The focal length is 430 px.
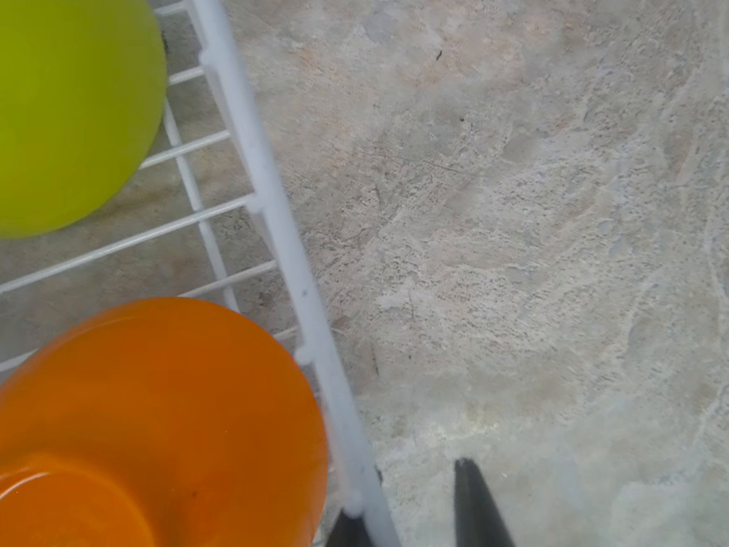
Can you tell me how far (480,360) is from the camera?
0.616 ft

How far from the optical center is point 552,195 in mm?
184

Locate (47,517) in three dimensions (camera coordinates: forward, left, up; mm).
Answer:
(105, 67, -49)

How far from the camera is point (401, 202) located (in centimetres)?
18.9

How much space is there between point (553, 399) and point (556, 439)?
1.6 cm

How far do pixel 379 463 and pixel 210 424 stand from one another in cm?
9.7

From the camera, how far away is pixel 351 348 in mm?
192

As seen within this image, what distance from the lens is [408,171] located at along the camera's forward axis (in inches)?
7.44

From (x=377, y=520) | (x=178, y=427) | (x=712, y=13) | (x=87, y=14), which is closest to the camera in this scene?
(x=377, y=520)

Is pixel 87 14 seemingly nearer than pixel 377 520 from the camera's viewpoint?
No

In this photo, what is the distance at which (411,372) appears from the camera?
190 millimetres

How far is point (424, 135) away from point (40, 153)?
135 millimetres

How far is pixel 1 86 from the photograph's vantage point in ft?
0.414

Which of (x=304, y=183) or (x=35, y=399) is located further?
(x=304, y=183)

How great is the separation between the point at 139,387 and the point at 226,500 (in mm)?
34

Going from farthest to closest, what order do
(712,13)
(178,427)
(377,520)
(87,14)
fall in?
(712,13) → (87,14) → (178,427) → (377,520)

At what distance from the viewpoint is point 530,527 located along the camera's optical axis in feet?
0.614

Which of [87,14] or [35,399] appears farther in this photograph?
[87,14]

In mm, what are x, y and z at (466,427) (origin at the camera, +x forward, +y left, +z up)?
(189, -46, -64)

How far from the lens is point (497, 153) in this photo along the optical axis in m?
0.186

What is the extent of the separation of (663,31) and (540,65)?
6.3 centimetres

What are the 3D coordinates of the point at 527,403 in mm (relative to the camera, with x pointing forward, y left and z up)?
(186, -74, -54)

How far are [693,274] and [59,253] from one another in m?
0.282
